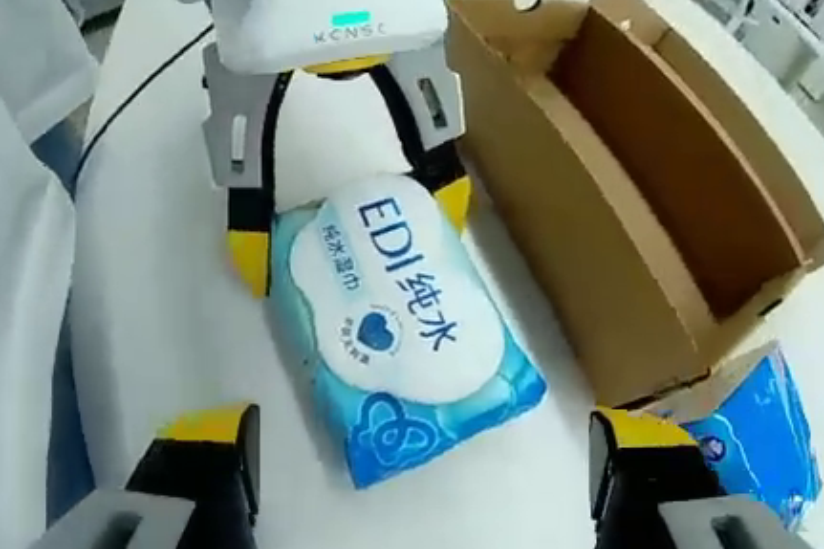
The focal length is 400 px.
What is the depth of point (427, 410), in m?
0.144
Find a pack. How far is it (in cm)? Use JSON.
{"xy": [402, 341], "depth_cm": 15.1}
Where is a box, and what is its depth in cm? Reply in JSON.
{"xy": [631, 207], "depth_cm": 29.0}
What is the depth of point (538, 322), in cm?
23.2
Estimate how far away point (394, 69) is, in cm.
16.4
